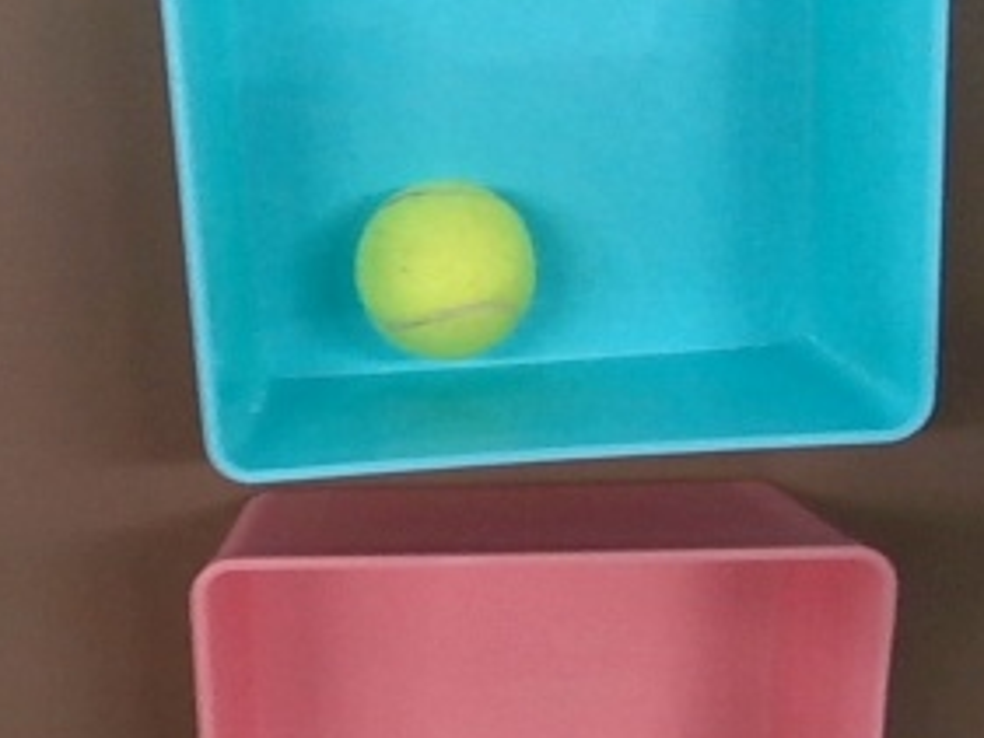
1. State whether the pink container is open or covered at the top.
Open at the top
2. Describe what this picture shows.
A yellow-green tennis ball sits in a turquoise bin next to a pink bin on a brown surface.
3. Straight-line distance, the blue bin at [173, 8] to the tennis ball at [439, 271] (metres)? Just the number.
0.132
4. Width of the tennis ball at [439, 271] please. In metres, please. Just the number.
0.065
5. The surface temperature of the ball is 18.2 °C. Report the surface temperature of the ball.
18.2 °C
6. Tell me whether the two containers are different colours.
Yes, the two containers are different colours.
